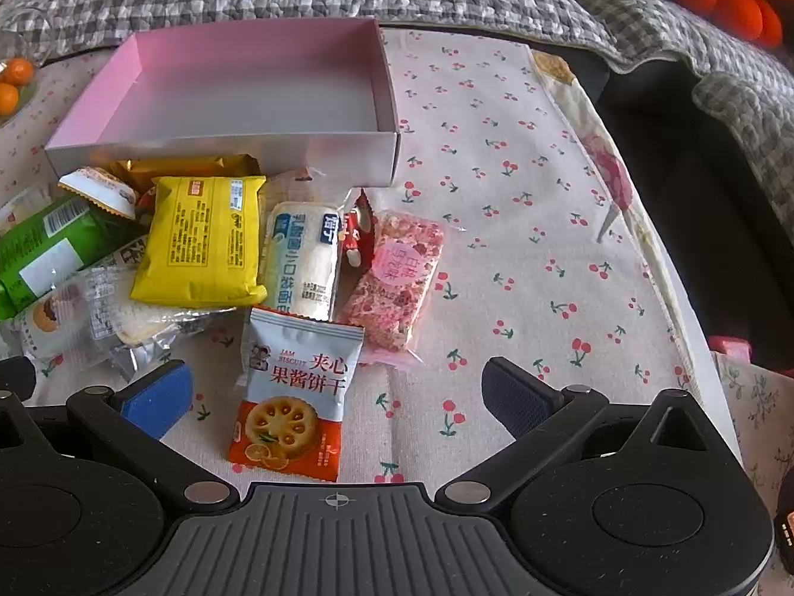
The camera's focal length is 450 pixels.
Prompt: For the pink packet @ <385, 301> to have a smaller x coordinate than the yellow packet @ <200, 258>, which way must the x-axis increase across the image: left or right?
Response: left

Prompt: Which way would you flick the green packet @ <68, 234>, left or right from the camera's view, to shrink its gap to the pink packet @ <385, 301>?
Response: right

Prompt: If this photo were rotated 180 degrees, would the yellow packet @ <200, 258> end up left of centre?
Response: no

